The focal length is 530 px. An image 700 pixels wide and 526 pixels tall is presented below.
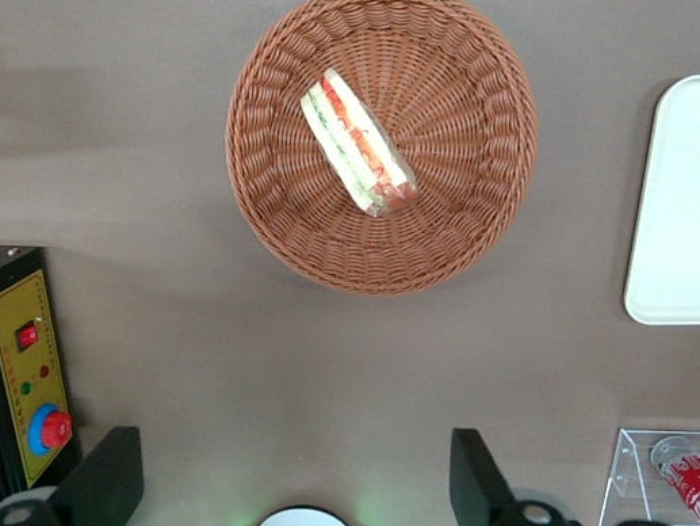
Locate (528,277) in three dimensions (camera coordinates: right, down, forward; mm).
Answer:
(200, 16, 593)

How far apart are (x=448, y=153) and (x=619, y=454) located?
1.466 ft

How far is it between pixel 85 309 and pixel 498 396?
0.511 m

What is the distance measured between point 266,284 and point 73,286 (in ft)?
0.756

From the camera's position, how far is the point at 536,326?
612 millimetres

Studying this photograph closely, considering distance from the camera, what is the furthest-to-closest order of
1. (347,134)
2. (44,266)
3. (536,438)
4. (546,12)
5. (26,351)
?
(536,438) → (44,266) → (26,351) → (546,12) → (347,134)

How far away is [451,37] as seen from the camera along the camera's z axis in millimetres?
485

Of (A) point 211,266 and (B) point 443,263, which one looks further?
(A) point 211,266

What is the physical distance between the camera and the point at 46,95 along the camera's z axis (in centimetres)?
54.2

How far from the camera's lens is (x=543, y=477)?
0.682 metres

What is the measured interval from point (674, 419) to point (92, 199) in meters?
0.738

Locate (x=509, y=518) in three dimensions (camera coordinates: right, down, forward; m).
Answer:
(0.031, 0.050, 0.103)

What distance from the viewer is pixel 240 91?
483 mm

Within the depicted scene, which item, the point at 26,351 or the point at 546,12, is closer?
the point at 546,12

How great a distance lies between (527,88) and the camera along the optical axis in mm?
474

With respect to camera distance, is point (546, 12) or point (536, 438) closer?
point (546, 12)

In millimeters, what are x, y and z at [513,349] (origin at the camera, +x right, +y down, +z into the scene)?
(193, 102, 623)

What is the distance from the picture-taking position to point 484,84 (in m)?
0.505

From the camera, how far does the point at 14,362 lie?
0.544m

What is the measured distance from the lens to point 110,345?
63.6cm

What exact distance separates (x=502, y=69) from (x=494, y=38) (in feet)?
0.090

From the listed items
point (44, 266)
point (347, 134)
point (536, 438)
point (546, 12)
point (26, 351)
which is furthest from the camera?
point (536, 438)
